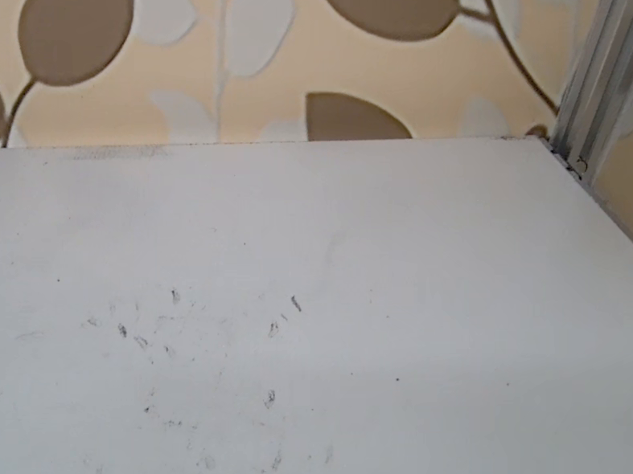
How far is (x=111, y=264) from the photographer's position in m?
0.329

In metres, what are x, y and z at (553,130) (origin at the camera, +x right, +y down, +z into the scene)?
(0.212, -0.086, 0.539)

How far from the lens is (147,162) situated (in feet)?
1.426

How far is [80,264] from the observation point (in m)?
0.327

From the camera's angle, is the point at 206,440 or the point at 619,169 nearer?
the point at 206,440

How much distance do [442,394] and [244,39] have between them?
322 millimetres

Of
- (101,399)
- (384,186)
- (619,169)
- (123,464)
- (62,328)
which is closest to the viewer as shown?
(123,464)

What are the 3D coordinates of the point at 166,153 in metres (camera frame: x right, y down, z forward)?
(-0.126, -0.063, 0.449)

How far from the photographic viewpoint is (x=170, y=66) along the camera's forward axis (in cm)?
46.5

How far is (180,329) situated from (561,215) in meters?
0.275

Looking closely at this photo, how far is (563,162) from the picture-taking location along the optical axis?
0.490 meters

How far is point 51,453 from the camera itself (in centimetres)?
22.0

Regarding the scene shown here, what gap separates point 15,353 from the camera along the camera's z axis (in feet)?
0.868

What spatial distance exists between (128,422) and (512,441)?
0.176 meters

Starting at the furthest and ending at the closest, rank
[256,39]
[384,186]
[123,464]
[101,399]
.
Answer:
[256,39], [384,186], [101,399], [123,464]

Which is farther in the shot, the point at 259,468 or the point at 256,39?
the point at 256,39

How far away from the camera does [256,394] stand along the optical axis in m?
0.256

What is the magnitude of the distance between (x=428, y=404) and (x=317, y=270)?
110 millimetres

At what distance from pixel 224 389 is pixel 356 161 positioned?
24.6 centimetres

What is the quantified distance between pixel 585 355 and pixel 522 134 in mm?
288

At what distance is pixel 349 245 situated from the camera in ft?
1.185

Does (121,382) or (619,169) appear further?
(619,169)

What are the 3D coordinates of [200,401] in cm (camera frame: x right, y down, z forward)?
(-5.6, 7.5, 24.9)
